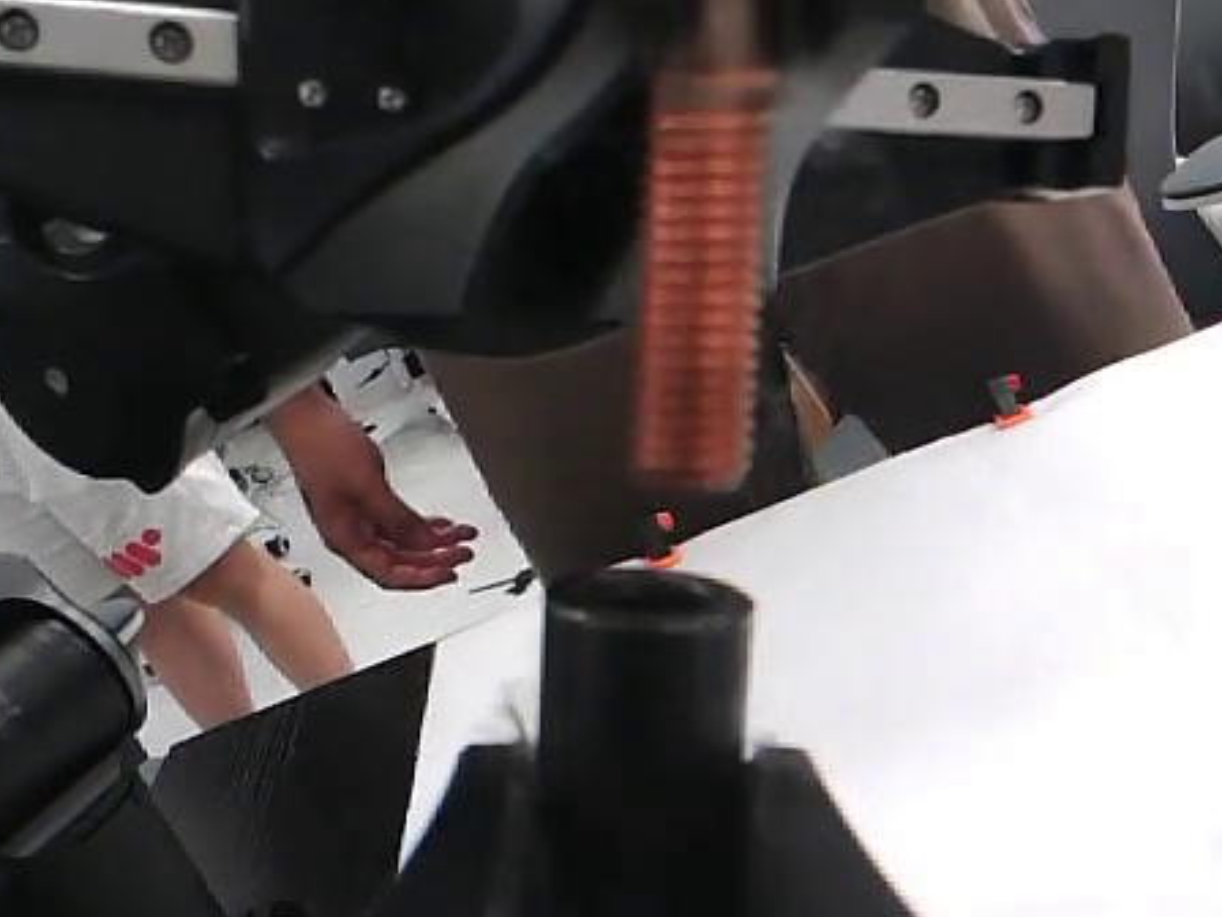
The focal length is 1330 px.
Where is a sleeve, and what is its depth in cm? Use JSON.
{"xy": [636, 710], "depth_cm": 10.7}
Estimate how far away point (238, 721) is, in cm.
73.3
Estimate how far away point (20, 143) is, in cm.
13.9
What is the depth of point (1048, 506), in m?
0.599
